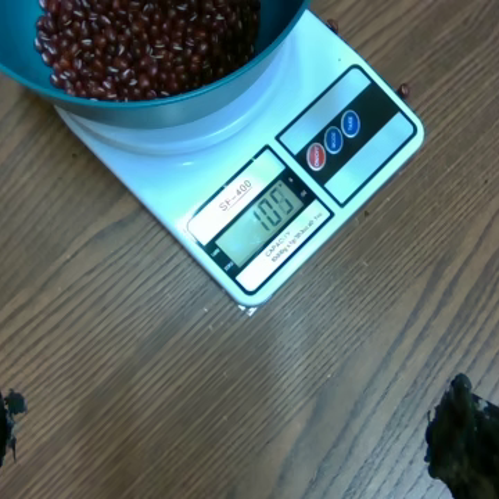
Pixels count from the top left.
**Question:** How far to go forward till I'm level with the display at [269, 214]?
**Answer:** 16.7 cm

**Question:** Relative to my gripper, is the display at [269, 214] on the left or the right?
**Answer:** right

**Question:** hand lined up w/ the scale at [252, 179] to within 3 cm? Reply YES or NO.
**Answer:** YES

